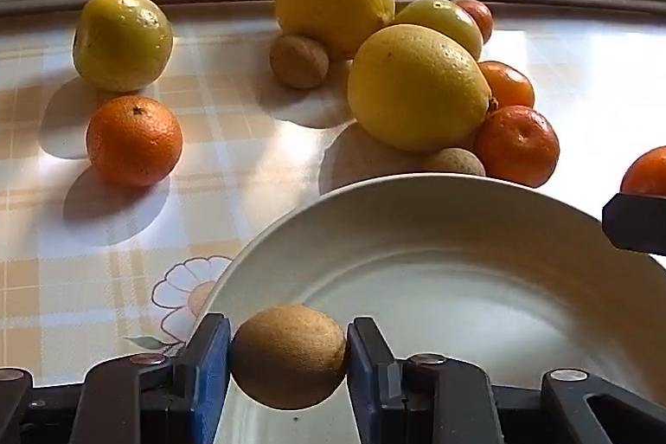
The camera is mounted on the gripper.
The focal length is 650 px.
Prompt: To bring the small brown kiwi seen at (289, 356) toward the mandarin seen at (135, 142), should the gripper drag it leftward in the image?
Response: Yes

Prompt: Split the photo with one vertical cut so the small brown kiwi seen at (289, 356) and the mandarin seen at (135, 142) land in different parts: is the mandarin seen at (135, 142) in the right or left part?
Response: Left

